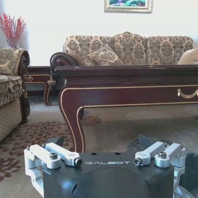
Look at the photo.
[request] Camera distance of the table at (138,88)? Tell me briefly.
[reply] 0.83 m.
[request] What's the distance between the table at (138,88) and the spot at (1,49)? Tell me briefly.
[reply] 1.16 m
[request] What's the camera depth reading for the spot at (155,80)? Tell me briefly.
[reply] I'd estimate 0.83 m.
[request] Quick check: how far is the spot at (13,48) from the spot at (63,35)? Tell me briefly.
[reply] Looks like 1.46 m.
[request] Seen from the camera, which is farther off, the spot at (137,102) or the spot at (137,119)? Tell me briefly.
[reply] The spot at (137,119) is the farther one.
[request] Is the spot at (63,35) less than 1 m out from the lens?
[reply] No.
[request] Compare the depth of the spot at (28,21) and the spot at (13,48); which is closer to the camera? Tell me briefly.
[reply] The spot at (13,48) is nearer the lens.
